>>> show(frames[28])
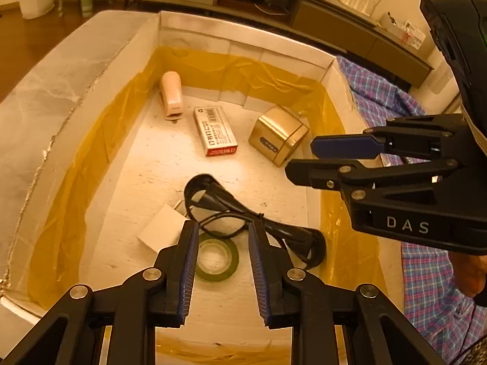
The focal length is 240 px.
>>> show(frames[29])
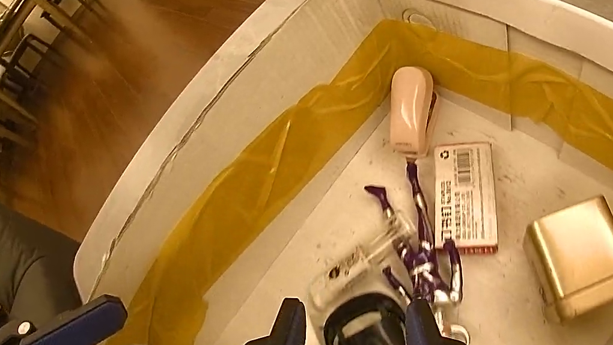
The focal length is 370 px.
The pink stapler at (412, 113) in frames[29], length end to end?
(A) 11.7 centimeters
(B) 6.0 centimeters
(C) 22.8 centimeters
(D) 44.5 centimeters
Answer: B
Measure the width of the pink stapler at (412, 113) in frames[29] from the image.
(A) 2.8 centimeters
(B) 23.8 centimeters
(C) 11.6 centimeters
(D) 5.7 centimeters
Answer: A
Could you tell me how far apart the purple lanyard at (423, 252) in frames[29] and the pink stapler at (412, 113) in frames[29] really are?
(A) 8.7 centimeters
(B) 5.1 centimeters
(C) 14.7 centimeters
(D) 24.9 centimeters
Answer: A
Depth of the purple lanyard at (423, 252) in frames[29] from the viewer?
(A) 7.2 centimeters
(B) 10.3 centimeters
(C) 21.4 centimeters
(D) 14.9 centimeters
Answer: C
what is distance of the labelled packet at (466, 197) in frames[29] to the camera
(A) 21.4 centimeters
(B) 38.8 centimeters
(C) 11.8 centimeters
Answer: A
